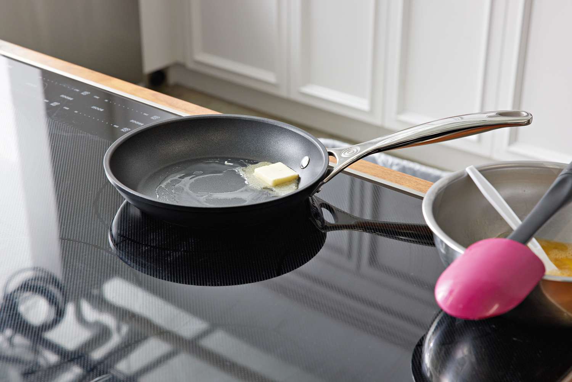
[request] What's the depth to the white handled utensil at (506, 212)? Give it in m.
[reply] That's 0.74 m.
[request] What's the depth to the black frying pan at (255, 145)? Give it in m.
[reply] That's 0.92 m.
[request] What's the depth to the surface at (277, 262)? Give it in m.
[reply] That's 0.77 m.
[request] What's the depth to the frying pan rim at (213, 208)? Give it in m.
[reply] That's 0.76 m.
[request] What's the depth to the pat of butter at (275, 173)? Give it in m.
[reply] That's 0.86 m.
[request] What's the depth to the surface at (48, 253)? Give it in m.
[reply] That's 0.78 m.
